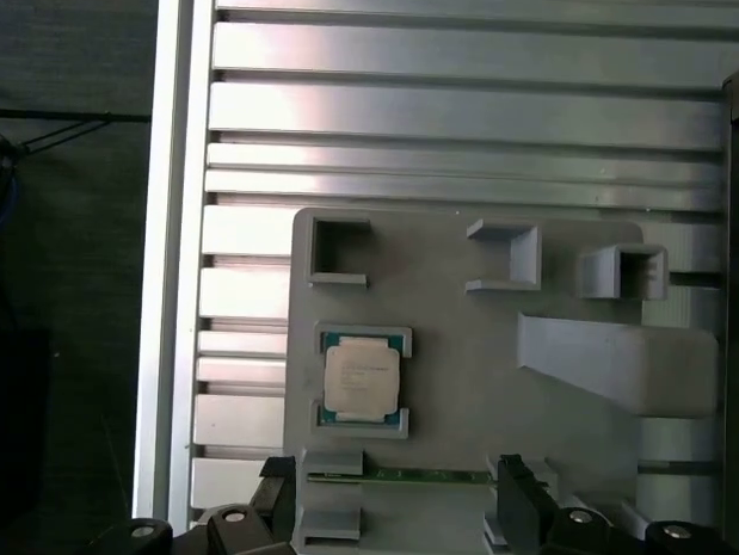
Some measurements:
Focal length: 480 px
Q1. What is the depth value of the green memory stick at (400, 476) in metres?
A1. approx. 0.270 meters

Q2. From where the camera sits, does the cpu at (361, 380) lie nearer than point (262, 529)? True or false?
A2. false

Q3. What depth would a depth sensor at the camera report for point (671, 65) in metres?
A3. approx. 0.306 meters

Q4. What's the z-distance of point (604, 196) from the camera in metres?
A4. approx. 0.302 meters

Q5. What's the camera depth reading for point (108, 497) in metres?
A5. approx. 1.126 meters

